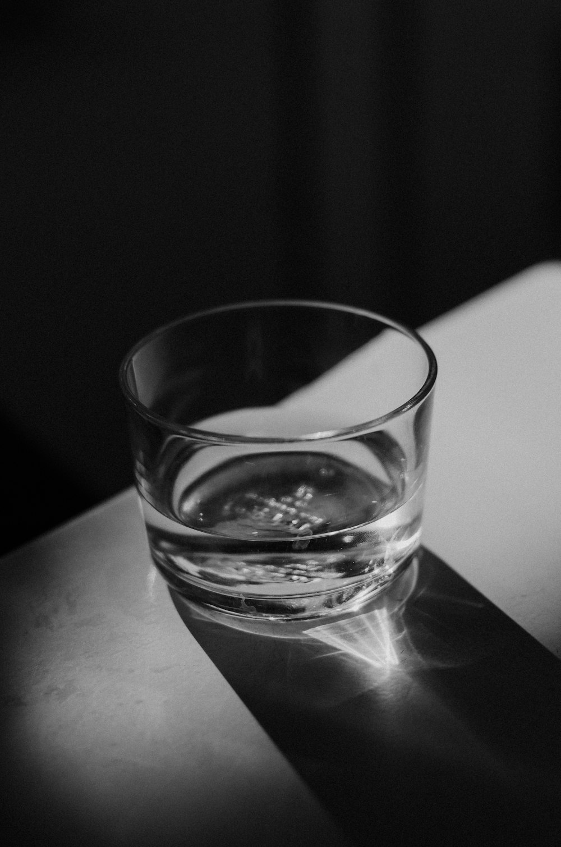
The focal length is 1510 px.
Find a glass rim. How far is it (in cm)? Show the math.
Location: (268, 438)
Opposite edges: (121, 387), (436, 369)
Size in the image = √((436 - 121)² + (387 - 369)²) = 316 px
Real size ≈ 8.4 cm
Depth = focal length × real size / size in the image = 1510 × 8.4 / 316 = 40.1 cm
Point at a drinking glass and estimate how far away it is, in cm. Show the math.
Location: (280, 455)
Opposite edges: (277, 302), (282, 617)
Size in the image = √((282 - 277)² + (617 - 302)²) = 315 px
Real size ≈ 9.3 cm
Depth = focal length × real size / size in the image = 1510 × 9.3 / 315 = 44.6 cm
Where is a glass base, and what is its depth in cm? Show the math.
Location: (284, 602)
Opposite edges: (174, 589), (393, 582)
Size in the image = √((393 - 174)² + (589 - 582)²) = 219 px
Real size ≈ 6.0 cm
Depth = focal length × real size / size in the image = 1510 × 6.0 / 219 = 41.4 cm
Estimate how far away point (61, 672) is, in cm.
40.3
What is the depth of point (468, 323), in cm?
57.8
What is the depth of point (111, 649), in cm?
41.0
